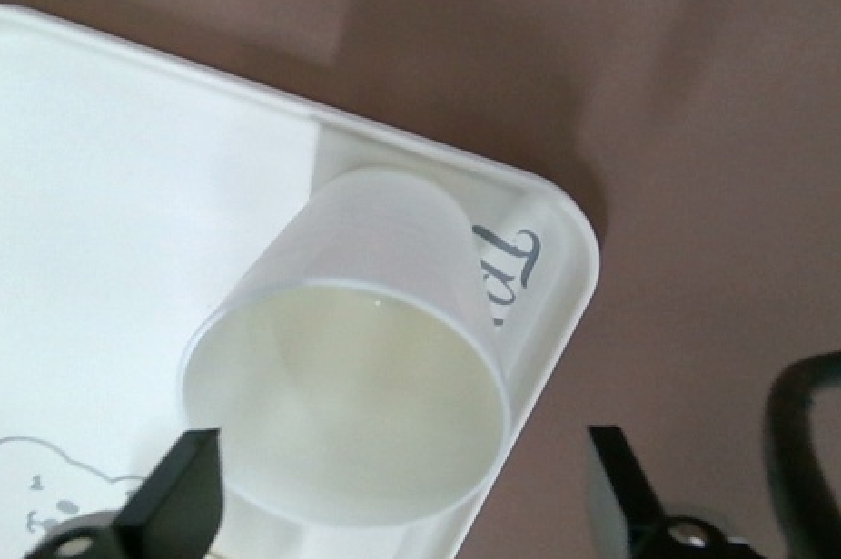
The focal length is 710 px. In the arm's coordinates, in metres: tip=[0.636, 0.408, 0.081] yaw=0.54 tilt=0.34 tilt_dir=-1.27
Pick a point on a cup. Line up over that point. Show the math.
Cup: pixel (326, 445)
Spot straight below the gripper: (435, 258)
Offset right in the picture ≈ -0.025 m
Offset up in the picture ≈ -0.020 m
Picture right, in the arm's axes = (cos(yaw), sin(yaw)) = (cos(0.54), sin(0.54)) = (0.858, 0.514)
Picture up, in the arm's axes = (-sin(yaw), cos(yaw)) = (-0.514, 0.858)
Move = offset right × picture right + offset up × picture up = -0.025 × (0.858, 0.514) + (-0.020) × (-0.514, 0.858) = (-0.011, -0.030) m
Target = tip + move = (0.636, 0.408) + (-0.011, -0.030) = (0.625, 0.378) m
Distance to move = √((-0.011)² + (-0.030)²) = 0.032 m
Lined up to begin with (within 0.02 m)? 0.032 ≥ 0.02, so no
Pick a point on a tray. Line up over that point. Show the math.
Tray: pixel (100, 178)
Spot straight below the gripper: (435, 258)
Offset right in the picture ≈ -0.109 m
Offset up in the picture ≈ 0.029 m
Picture right, in the arm's axes = (cos(yaw), sin(yaw)) = (cos(0.54), sin(0.54)) = (0.858, 0.514)
Picture up, in the arm's axes = (-sin(yaw), cos(yaw)) = (-0.514, 0.858)
Move = offset right × picture right + offset up × picture up = -0.109 × (0.858, 0.514) + 0.029 × (-0.514, 0.858) = (-0.108, -0.031) m
Target = tip + move = (0.636, 0.408) + (-0.108, -0.031) = (0.528, 0.377) m
Distance to move = √((-0.108)² + (-0.031)²) = 0.112 m
Lined up to begin with (within 0.02 m)? 0.112 ≥ 0.02, so no
